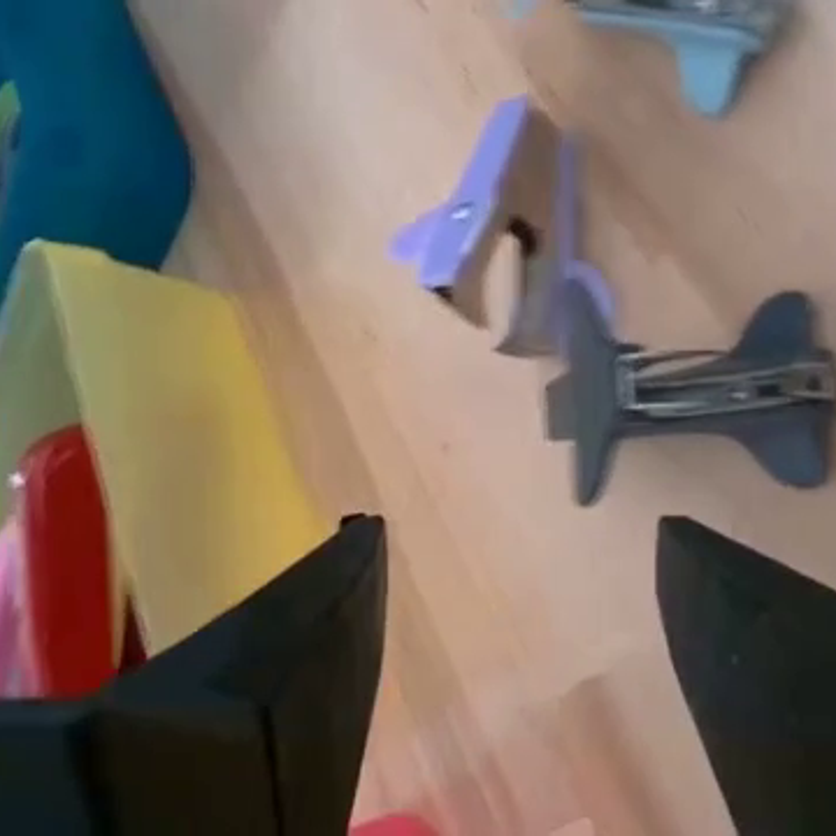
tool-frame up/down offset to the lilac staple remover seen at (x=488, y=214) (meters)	up: 0.044
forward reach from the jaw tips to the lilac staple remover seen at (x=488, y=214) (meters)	0.060
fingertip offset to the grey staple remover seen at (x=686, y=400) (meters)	right: 0.032, then up: 0.012, then forward: 0.036
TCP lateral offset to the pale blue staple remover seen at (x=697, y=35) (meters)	right: 0.037
